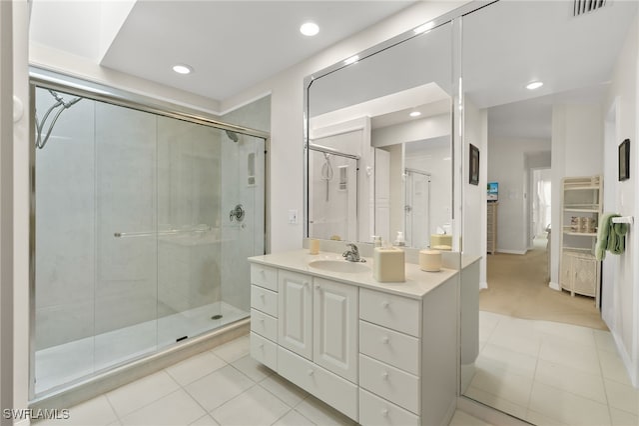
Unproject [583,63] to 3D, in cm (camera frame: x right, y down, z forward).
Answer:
(119, -67, 125)

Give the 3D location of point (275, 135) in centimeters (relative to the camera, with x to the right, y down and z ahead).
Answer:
(-41, -72, 259)

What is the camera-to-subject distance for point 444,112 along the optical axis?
1.62m

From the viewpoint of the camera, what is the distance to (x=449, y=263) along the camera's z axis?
1.58 metres

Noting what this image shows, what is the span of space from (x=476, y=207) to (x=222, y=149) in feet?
7.99

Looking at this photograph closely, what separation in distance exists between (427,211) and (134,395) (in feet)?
6.86

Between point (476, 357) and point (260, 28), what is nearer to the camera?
point (476, 357)

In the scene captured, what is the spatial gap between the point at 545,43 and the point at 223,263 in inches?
118

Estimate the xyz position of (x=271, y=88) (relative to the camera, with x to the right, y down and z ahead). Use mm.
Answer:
(-454, -1165, 2604)

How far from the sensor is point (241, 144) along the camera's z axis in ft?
9.24

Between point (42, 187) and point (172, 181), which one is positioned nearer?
point (42, 187)

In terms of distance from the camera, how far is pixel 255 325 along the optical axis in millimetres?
1894

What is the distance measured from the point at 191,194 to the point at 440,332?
8.26ft

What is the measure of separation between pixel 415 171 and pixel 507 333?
1.01 metres

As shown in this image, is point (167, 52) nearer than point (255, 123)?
Yes

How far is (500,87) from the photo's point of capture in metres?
1.46

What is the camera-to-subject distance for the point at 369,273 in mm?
1547

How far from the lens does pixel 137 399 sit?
164cm

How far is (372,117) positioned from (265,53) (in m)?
1.03

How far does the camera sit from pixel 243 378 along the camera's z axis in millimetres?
1837

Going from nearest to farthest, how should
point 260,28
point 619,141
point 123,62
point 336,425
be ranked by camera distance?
point 619,141, point 336,425, point 260,28, point 123,62

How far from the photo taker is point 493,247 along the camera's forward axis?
1.52 m

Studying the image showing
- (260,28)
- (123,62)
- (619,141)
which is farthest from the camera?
(123,62)
